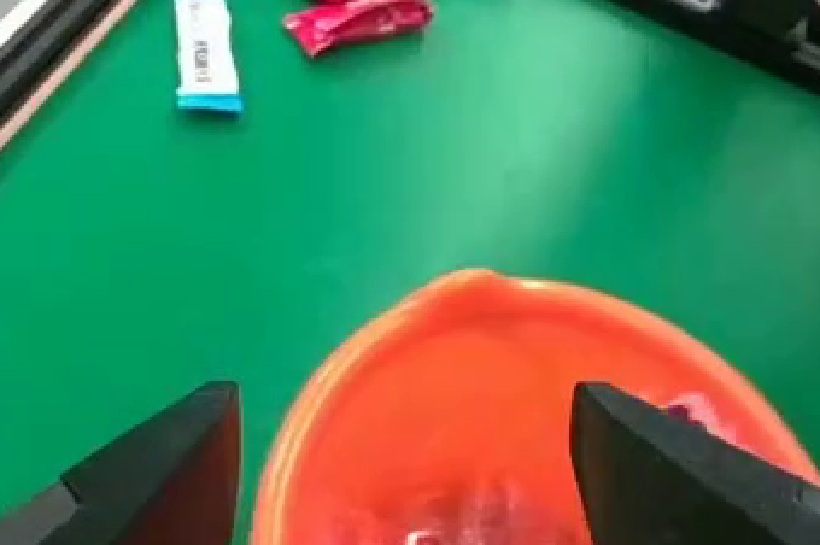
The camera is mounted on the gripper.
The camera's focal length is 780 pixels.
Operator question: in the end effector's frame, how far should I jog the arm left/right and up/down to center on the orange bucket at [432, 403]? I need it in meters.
The alignment correction needed for the orange bucket at [432, 403] in the gripper's own frame is 0.018 metres to the right and 0.069 metres down.
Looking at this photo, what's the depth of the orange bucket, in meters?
The camera's distance to the orange bucket comes out to 0.258 metres.
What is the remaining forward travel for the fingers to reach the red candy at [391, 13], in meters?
Counting only the direction the gripper points, the red candy at [391, 13] is ahead of the jaw tips by 0.403 metres.
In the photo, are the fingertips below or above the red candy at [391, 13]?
The fingertips appear below the red candy at [391, 13] in the photo.
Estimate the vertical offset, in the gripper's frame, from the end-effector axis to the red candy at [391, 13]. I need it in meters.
To bring the jaws onto the red candy at [391, 13] vertically in the wrist view, the gripper should travel 0.050 metres up.
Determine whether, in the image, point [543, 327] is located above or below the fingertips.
Point [543, 327] appears above the fingertips in the image.
